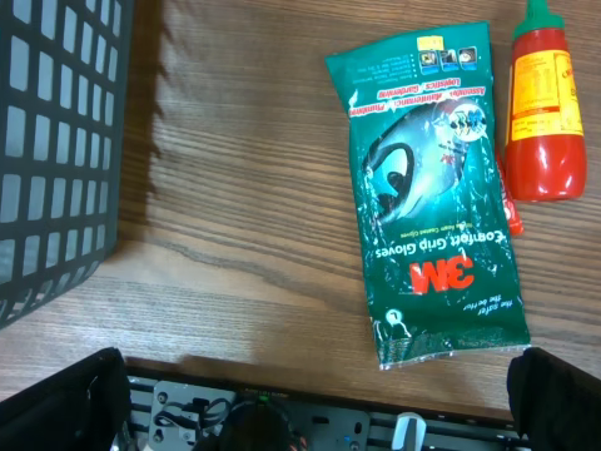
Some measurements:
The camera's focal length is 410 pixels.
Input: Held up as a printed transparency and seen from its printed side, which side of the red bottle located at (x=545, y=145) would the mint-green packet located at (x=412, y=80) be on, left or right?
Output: left
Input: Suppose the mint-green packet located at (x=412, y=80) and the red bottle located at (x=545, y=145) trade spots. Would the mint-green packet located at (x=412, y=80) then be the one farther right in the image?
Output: yes
